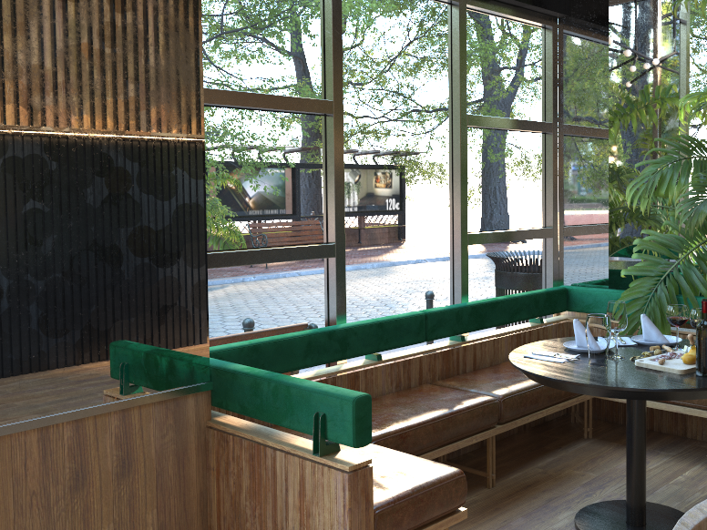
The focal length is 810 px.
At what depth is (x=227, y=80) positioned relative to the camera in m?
3.60

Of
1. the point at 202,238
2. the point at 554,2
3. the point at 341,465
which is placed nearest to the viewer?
the point at 341,465

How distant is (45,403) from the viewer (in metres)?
2.70

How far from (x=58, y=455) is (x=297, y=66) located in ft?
6.66

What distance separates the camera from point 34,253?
2.64 meters

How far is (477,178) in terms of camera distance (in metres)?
4.83

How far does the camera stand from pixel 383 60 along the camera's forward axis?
167 inches

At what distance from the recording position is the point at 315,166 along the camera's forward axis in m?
3.96

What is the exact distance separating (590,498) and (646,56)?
121 inches

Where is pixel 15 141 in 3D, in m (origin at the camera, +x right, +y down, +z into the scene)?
(-1.03, -0.38, 2.58)

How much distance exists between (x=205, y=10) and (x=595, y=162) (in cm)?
276

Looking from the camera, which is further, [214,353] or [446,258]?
[446,258]

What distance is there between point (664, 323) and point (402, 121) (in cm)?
193

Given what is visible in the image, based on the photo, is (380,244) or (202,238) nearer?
(202,238)

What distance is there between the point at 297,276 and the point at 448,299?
44.8 inches

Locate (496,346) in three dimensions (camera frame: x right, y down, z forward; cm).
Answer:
(84, 48, 471)

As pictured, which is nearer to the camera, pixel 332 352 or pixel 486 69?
pixel 332 352

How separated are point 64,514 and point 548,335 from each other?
3192mm

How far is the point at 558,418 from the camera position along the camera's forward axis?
5.18 m

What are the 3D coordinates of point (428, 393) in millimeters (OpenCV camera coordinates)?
(378, 641, 4041)

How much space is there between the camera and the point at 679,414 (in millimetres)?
4708

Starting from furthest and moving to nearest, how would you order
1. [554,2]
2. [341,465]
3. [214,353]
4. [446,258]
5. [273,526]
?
[554,2] > [446,258] > [214,353] > [273,526] > [341,465]

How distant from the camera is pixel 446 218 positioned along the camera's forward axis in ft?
15.3
